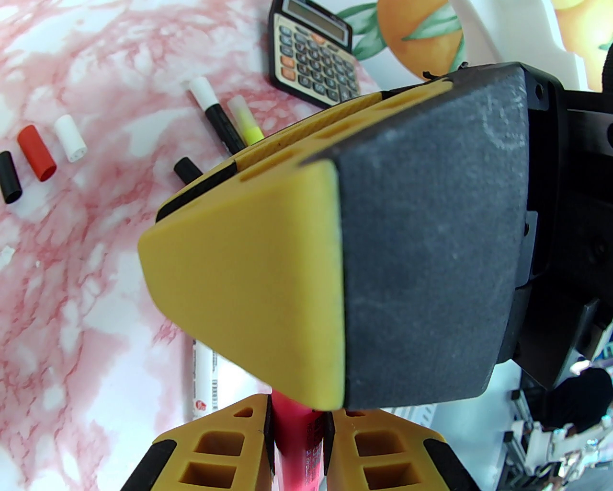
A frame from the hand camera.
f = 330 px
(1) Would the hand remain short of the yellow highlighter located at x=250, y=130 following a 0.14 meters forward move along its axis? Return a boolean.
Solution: true
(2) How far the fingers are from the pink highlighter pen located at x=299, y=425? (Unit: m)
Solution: 0.016 meters
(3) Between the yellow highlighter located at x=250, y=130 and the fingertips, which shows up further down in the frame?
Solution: the fingertips
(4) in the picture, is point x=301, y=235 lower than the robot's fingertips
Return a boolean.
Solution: false
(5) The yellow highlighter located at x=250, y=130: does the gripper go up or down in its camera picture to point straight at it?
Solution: up
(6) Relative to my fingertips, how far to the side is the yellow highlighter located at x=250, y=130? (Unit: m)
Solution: left 0.025 meters
